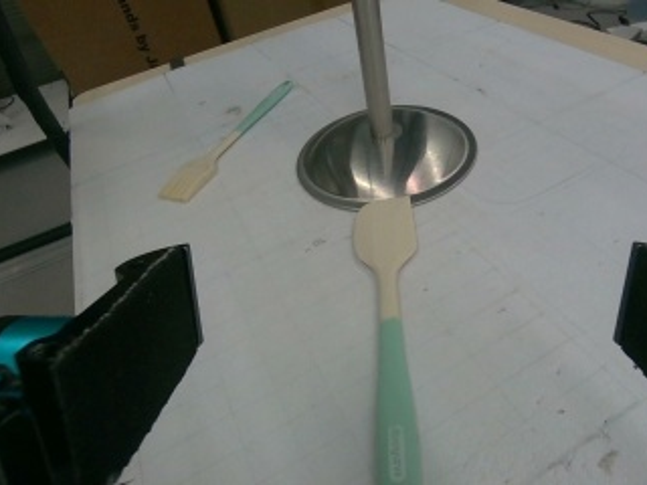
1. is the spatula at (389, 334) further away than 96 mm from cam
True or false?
true
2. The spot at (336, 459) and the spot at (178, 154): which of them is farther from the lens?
spot at (178, 154)
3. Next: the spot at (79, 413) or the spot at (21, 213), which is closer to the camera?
spot at (79, 413)
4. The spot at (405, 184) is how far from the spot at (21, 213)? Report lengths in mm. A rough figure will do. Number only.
1612
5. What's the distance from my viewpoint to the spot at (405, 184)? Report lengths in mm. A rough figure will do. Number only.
318
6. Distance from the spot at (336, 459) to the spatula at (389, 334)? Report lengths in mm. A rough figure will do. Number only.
67
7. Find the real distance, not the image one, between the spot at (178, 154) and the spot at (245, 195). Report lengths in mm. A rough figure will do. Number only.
110
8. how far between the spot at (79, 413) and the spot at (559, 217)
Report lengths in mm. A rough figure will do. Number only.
281
